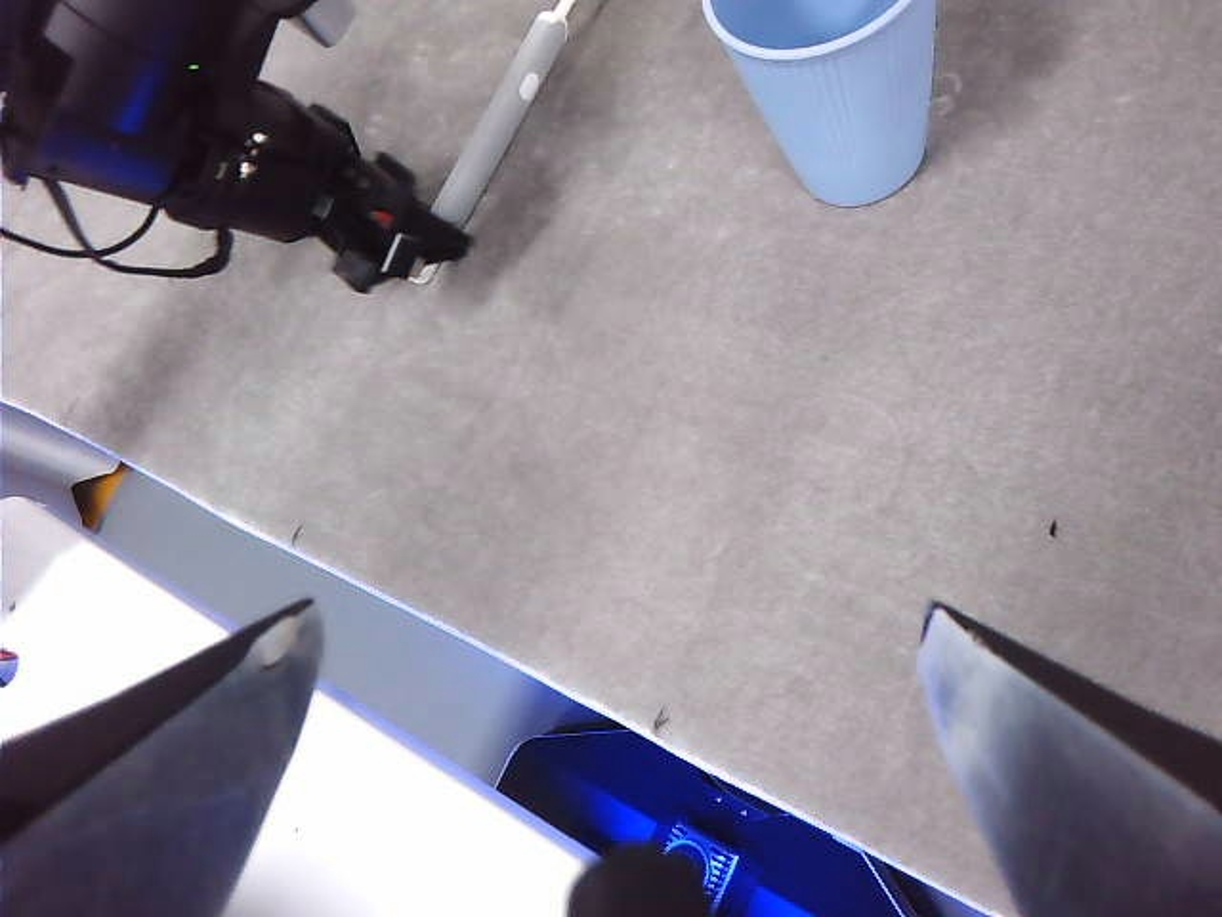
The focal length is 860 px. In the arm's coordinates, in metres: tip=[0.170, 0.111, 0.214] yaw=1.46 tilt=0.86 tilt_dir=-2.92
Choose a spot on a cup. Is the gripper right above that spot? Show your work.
Cup: at (837, 71)
Where the gripper would land: (820, 757)
Gap right in the picture ≈ 0.038 m
Gap up in the picture ≈ 0.210 m
Picture right, in the arm's axes = (cos(yaw), sin(yaw)) = (cos(1.46), sin(1.46)) = (0.111, 0.994)
Picture up, in the arm's axes = (-sin(yaw), cos(yaw)) = (-0.994, 0.111)
Move = gap right · picture right + gap up · picture up = 0.038 · (0.111, 0.994) + 0.210 · (-0.994, 0.111) = (-0.205, 0.061) m
Target = tip + move = (0.170, 0.111) + (-0.205, 0.061) = (-0.035, 0.172) m
Length of the move = √((-0.205)² + 0.061²) = 0.214 m
Lined up (within 0.02 m)? 0.214 ≥ 0.02, so no
